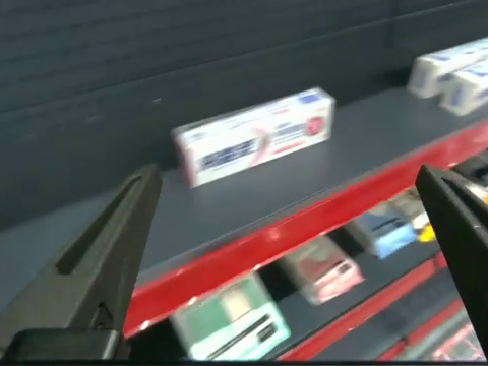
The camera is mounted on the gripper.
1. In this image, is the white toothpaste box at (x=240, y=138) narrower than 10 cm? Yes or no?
yes
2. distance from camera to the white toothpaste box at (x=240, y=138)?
37.7 cm
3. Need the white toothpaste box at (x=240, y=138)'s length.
19.2 cm
